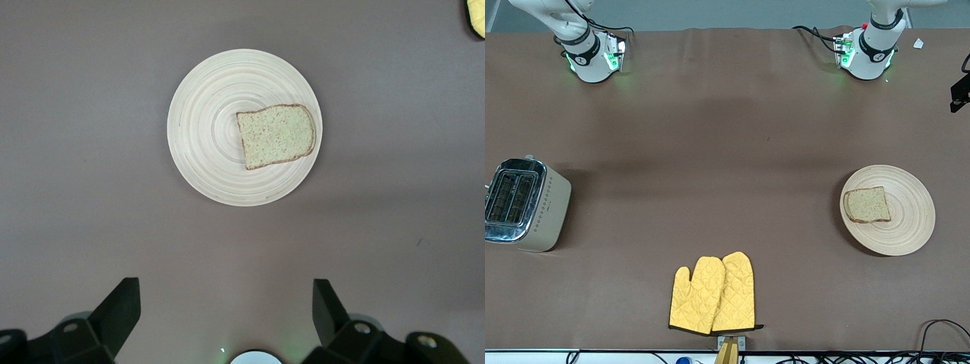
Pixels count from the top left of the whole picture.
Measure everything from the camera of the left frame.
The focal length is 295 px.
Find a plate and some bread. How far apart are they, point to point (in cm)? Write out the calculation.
Plate: at (220, 145), depth: about 60.9 cm
Bread: at (276, 136), depth: about 57.3 cm
Gap in the image plane: about 11.3 cm
Depth gap = 60.9 - 57.3 = 3.6 cm
Straight-line distance = sqrt(gap in the image plane^2 + depth gap^2) = sqrt(11.3^2 + 3.6^2) = 11.9 cm
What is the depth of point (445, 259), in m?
0.65
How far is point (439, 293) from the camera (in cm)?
66.1
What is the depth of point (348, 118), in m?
0.60
